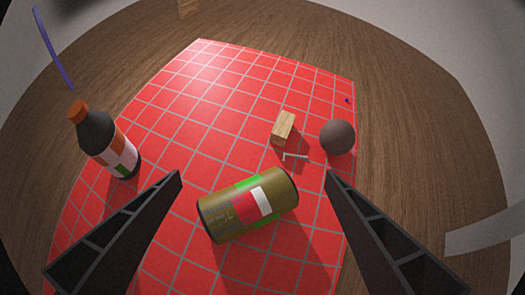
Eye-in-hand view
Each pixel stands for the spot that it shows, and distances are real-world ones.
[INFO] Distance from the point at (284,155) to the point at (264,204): 0.121 m
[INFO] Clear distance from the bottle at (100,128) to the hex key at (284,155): 0.250 m
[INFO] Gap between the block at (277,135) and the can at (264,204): 0.059 m
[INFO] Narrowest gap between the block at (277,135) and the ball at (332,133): 0.050 m
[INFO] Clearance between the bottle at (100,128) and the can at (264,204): 0.136 m
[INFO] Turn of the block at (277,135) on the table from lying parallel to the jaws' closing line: 67 deg
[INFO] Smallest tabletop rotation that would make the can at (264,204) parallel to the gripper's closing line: 28 deg
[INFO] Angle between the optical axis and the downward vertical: 30 deg
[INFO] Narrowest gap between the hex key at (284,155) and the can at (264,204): 0.036 m
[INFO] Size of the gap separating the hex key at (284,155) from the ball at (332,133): 0.030 m
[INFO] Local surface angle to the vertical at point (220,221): 74 deg
